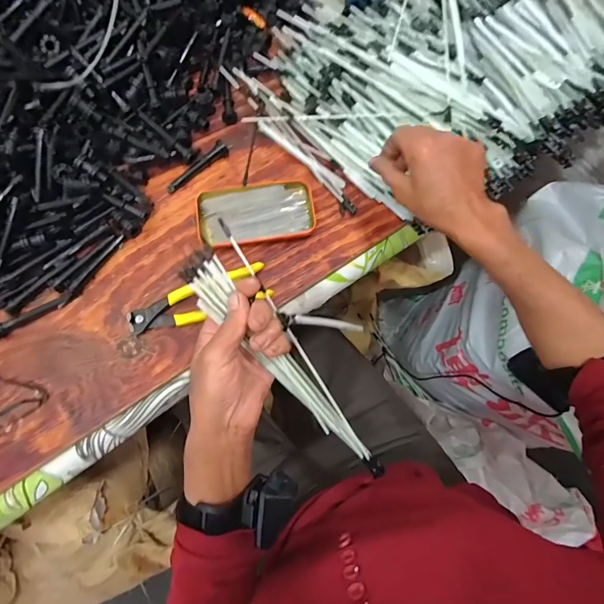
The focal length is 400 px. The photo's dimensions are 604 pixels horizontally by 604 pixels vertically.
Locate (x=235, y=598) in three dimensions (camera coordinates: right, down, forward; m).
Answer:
(-0.058, 0.258, 0.344)

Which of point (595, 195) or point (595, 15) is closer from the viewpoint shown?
point (595, 15)

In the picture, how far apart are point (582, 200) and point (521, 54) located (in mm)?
262

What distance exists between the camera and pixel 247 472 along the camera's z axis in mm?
353

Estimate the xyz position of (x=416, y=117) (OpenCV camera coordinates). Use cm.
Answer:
(13.9, -22.4, 48.2)

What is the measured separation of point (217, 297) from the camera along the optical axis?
0.353 m

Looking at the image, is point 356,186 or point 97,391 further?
point 356,186

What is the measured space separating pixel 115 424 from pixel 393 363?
677 millimetres

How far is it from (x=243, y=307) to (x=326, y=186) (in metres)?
0.249

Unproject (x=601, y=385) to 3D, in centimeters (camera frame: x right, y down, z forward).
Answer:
(25.6, 7.1, 33.9)

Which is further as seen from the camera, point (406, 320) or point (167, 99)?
point (406, 320)

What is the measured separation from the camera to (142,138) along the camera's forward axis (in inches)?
20.36

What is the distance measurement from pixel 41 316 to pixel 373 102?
483mm

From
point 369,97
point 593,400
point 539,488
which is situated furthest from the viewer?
point 539,488

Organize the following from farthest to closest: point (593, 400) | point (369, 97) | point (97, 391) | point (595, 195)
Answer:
point (595, 195) > point (369, 97) > point (97, 391) > point (593, 400)

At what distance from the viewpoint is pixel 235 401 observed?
327 millimetres

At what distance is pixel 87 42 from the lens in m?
0.519

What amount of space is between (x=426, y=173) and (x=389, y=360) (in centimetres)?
66.2

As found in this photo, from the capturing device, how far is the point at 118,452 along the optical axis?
2.479 feet

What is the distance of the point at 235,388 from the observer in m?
0.326

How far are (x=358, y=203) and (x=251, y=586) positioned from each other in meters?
0.432

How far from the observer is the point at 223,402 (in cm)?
32.2

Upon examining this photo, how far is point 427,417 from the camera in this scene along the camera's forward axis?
80.4 cm
